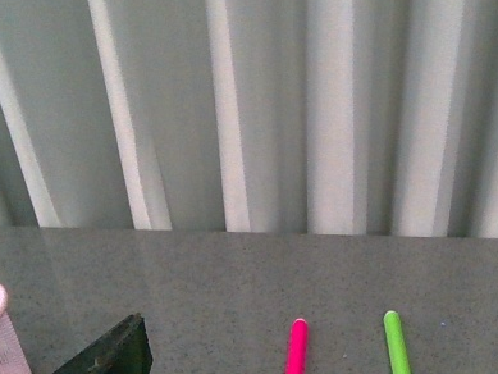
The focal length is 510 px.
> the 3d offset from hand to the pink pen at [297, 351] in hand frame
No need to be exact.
Left by 1 in, down by 10 in, forward by 10 in.
